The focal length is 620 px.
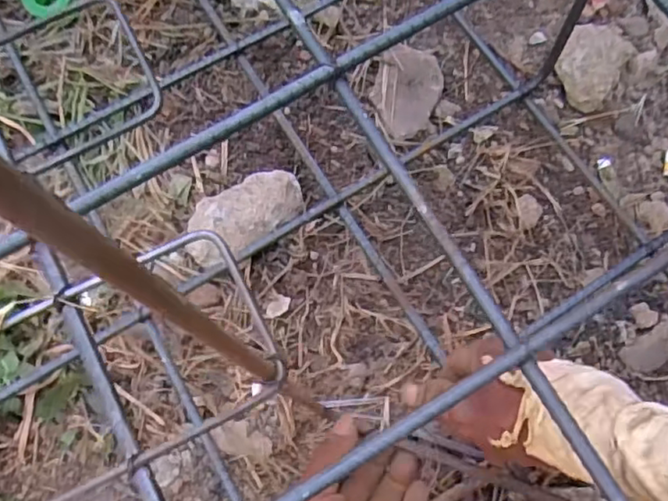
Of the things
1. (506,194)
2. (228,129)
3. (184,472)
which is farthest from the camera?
(506,194)

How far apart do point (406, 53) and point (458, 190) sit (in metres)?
0.142

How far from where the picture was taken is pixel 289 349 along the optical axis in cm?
52.7

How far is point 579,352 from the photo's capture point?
0.530 metres

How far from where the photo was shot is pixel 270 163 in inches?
22.68

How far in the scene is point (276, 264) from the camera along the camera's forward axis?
54.8cm

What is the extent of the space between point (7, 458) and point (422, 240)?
38.2 centimetres

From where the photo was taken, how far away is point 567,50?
22.14 inches

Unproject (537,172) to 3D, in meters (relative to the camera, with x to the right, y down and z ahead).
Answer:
(0.187, -0.072, 0.563)

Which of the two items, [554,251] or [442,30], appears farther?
[442,30]

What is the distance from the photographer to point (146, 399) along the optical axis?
51.3 cm

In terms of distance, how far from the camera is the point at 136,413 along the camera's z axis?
0.511 metres

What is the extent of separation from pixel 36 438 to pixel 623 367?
19.25 inches

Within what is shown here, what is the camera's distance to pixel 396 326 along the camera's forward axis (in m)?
0.542

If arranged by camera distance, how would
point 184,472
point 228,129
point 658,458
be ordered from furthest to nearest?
point 184,472, point 228,129, point 658,458

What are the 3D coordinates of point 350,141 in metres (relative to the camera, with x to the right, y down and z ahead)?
(0.016, -0.101, 0.580)

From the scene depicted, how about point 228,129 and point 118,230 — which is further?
point 118,230

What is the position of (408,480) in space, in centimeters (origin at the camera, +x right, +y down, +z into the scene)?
(5.4, 16.6, 44.7)

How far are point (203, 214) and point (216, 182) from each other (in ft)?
0.178

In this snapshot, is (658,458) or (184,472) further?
(184,472)

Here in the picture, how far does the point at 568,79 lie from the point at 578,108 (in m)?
0.030

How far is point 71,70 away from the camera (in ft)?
1.917

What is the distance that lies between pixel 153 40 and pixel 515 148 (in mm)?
364
